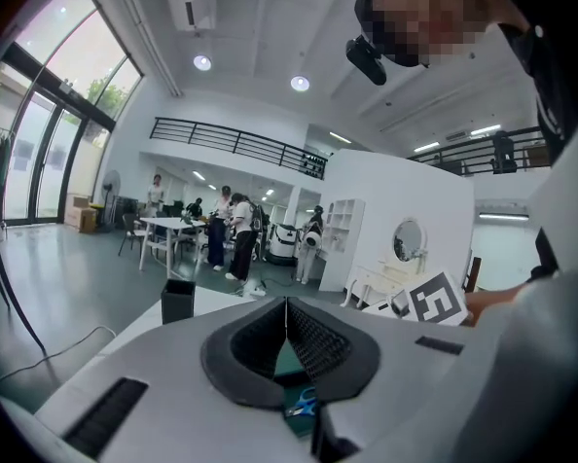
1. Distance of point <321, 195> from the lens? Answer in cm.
About 466.0cm
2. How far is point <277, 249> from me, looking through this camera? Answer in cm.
About 369.7cm
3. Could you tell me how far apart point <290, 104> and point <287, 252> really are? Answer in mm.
About 4962mm
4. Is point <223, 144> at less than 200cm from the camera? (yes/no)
No
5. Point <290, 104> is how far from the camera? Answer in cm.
About 409.9cm
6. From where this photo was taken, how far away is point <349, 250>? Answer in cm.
About 275.0cm
